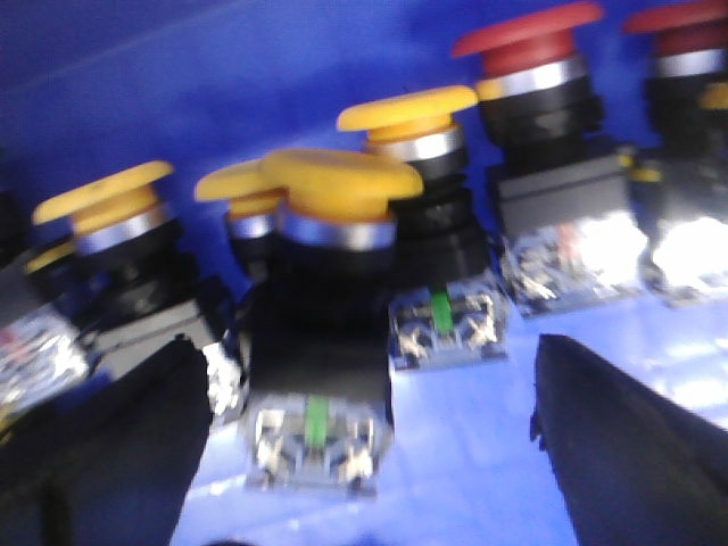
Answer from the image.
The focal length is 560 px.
Operator: From the camera's viewpoint, would 'go left of the red button at pixel column 531, row 40' be a good hint for finding the yellow button at pixel column 411, row 116?
Robot: Yes
Operator: Suppose the image is cut down the middle and the two halves trade places. Would the red button at pixel column 531, row 40 then sit in the right-hand half?
Robot: No
